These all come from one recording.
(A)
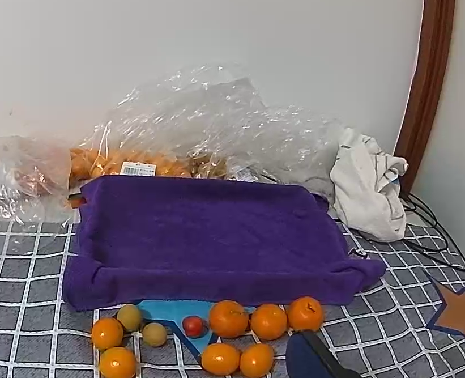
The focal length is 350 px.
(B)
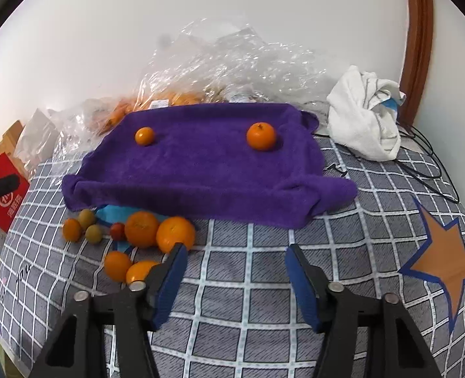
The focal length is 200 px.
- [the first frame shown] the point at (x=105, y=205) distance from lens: 0.453 m
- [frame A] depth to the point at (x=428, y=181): 0.766 m
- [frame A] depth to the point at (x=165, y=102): 0.587 m
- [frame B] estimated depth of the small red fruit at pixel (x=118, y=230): 0.203 m
